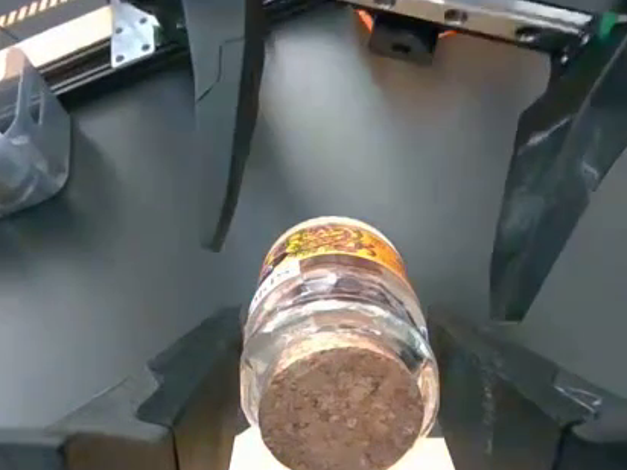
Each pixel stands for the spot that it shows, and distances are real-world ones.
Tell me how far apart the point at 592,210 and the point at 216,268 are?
259 mm

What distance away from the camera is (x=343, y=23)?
19.11 inches

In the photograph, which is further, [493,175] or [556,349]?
[493,175]

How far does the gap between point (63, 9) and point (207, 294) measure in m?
2.68

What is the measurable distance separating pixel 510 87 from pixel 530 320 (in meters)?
0.20

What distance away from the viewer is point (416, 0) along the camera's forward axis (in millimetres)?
135

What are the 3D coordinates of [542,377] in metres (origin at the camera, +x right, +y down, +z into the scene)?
(0.033, 0.021, 0.072)

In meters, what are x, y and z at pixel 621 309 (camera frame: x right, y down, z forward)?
(0.176, 0.043, 0.288)

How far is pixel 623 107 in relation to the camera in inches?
4.72

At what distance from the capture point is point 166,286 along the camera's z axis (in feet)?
1.21

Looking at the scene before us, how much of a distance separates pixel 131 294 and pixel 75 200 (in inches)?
5.22

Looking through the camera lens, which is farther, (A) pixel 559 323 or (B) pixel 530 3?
(A) pixel 559 323

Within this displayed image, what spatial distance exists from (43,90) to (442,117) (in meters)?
0.37

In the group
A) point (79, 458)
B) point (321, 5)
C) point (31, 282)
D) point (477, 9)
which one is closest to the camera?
point (79, 458)

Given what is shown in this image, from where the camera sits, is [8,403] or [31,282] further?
[31,282]

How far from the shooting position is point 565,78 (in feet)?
0.46

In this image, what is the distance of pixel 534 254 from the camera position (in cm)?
12.2

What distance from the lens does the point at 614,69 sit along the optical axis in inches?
4.58

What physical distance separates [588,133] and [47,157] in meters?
0.44

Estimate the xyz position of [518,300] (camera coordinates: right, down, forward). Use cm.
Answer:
(5.0, 1.6, 12.4)

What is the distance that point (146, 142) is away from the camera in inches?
18.13

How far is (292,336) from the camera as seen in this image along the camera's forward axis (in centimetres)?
9.2

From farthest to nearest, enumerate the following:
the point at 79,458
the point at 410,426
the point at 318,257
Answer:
the point at 318,257, the point at 410,426, the point at 79,458
